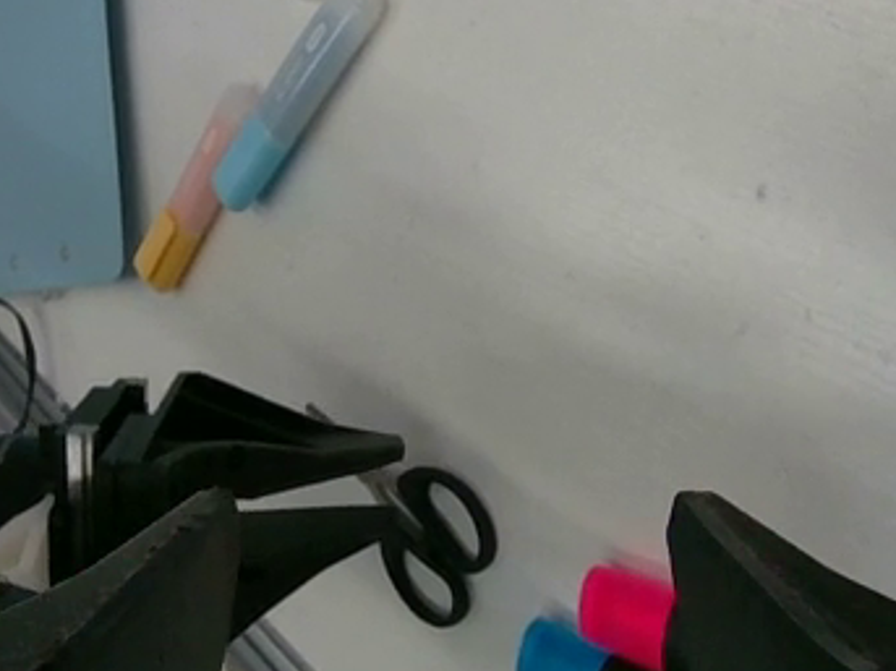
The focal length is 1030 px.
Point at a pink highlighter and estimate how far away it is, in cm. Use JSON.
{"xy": [628, 604], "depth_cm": 31.2}
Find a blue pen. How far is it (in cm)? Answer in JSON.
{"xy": [356, 3], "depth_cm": 38.1}
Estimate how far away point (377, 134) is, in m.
0.394
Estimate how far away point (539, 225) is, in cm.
34.2
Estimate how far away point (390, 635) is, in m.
0.416
